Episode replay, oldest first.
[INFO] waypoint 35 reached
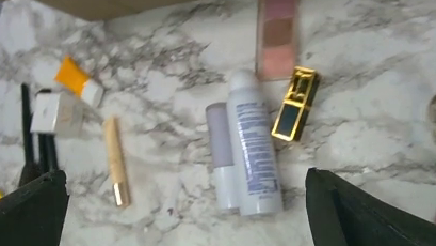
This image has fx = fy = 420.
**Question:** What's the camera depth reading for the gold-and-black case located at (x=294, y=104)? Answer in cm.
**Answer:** 42 cm.

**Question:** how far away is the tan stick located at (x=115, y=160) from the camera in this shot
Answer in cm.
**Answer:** 56 cm.

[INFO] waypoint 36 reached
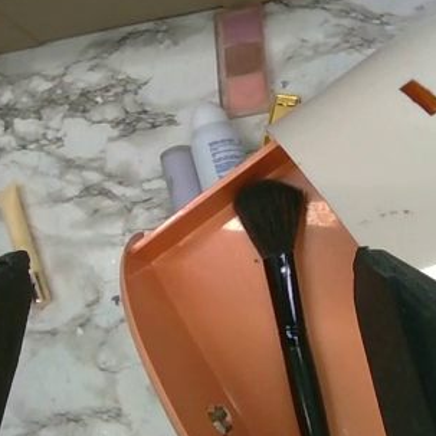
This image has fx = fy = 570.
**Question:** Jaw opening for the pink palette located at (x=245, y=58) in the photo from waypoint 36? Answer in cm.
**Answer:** 4 cm.

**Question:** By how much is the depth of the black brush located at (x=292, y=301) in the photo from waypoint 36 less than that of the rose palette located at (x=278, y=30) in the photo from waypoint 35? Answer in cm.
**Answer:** 19 cm.

